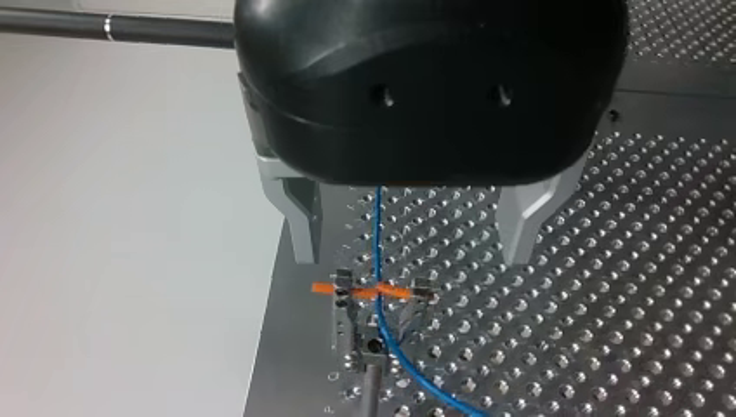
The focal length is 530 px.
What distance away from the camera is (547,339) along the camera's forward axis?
0.347 metres

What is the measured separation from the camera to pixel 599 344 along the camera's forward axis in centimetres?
34.6

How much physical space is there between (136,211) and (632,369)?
37.7 centimetres

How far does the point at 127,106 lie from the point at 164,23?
166mm

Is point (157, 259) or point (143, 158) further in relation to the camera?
point (143, 158)

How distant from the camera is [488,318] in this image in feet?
1.164

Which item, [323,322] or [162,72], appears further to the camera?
[162,72]

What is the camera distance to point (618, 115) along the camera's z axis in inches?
19.74

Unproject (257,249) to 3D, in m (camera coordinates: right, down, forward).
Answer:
(-0.087, 0.018, 0.395)

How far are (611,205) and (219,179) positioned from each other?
0.322 metres

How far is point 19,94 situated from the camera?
0.517m

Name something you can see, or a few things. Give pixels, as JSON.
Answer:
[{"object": "clip", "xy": [375, 299]}]

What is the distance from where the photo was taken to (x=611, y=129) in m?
0.488

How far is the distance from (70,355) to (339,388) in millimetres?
176

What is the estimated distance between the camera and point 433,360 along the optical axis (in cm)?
33.4

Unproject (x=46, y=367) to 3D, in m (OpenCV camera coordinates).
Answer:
(-0.208, 0.090, 0.336)

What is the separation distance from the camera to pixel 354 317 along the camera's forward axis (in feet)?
0.624

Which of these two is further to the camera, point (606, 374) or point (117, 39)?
point (117, 39)
